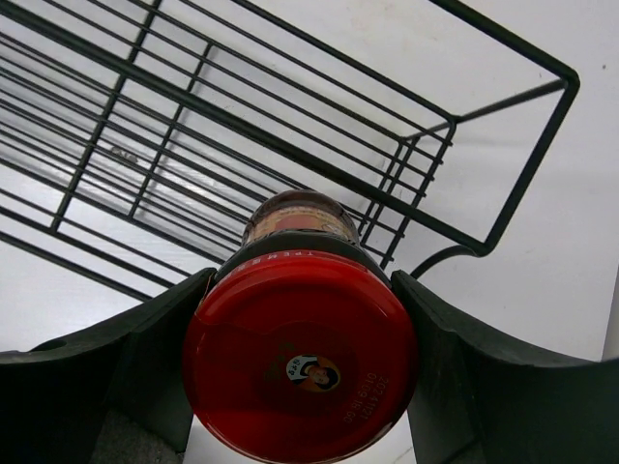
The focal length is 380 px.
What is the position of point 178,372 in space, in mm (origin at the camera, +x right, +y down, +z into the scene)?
(-41, 42, 110)

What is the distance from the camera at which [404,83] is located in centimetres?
39.0

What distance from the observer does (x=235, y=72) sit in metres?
0.375

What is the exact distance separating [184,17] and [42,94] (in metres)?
0.155

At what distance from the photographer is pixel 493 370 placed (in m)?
0.063

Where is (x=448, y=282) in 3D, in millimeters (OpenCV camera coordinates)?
(144, 59, 421)

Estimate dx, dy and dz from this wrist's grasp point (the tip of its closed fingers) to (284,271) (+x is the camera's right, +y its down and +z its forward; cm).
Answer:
(-0.3, -0.8, -5.3)

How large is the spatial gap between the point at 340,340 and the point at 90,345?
5.8 centimetres

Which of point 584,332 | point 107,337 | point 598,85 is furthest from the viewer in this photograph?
point 584,332

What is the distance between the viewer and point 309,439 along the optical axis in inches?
4.16

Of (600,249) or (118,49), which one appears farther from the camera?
(600,249)

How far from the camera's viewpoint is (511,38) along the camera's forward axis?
0.492 ft

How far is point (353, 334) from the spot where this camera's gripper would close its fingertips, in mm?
52

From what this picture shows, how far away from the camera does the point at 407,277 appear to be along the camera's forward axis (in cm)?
13.2

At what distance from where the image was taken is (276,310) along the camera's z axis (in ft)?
0.319

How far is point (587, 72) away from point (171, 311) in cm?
48.5

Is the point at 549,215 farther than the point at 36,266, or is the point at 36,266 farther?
the point at 549,215

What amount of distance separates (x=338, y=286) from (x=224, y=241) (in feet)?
1.026

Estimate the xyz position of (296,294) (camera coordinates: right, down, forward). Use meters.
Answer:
(-0.006, 0.017, 0.097)

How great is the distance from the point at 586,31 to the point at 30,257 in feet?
2.045

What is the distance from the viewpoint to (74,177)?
24.4 centimetres

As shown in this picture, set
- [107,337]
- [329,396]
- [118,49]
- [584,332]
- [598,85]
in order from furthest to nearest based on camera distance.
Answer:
[584,332], [598,85], [118,49], [329,396], [107,337]

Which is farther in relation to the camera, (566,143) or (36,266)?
(566,143)

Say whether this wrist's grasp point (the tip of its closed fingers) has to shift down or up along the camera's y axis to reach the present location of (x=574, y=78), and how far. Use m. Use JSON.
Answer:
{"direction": "up", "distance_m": 0.081}

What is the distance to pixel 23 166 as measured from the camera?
368 mm

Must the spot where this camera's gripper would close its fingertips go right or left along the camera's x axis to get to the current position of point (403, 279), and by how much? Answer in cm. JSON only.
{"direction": "right", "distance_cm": 3.5}
